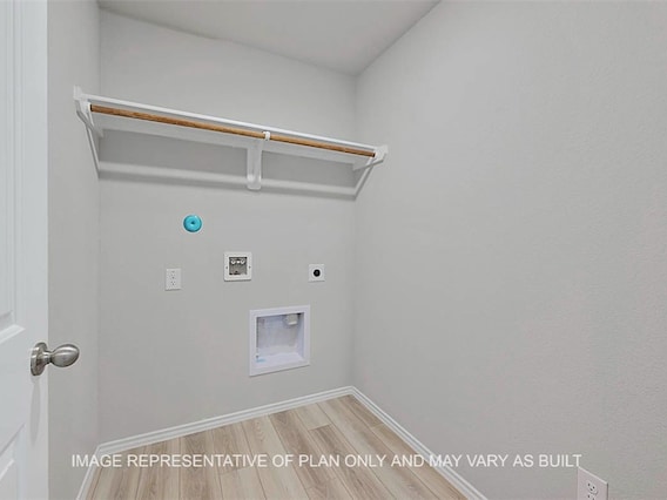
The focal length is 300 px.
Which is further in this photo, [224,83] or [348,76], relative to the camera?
[348,76]

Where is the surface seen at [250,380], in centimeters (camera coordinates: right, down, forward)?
(-54, 86, 193)

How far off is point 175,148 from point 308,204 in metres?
0.87

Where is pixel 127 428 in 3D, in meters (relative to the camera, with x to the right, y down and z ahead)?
(-1.15, 0.99, 1.62)

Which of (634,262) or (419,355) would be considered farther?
(419,355)

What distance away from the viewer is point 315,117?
2109 mm

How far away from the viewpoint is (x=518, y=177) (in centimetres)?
120

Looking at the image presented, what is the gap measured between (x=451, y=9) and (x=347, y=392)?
2434mm

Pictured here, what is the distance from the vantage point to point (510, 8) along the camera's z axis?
1.21 metres

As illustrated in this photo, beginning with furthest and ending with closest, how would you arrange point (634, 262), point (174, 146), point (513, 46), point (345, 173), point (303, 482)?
point (345, 173), point (174, 146), point (303, 482), point (513, 46), point (634, 262)

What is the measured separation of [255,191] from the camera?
6.25 feet

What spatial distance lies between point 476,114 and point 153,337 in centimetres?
202

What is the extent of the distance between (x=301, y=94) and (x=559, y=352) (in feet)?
6.63

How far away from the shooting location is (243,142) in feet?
5.70

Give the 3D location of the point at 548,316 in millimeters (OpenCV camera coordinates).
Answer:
(783, 242, 1105)

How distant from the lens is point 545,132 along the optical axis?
43.6 inches

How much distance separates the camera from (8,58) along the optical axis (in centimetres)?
48

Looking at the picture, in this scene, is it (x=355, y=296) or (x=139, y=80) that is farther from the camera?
(x=355, y=296)

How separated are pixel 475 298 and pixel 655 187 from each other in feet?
2.30

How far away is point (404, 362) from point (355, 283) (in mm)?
682

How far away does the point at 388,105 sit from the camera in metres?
1.92

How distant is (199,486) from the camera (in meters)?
1.38

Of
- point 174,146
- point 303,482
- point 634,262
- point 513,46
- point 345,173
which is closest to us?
point 634,262
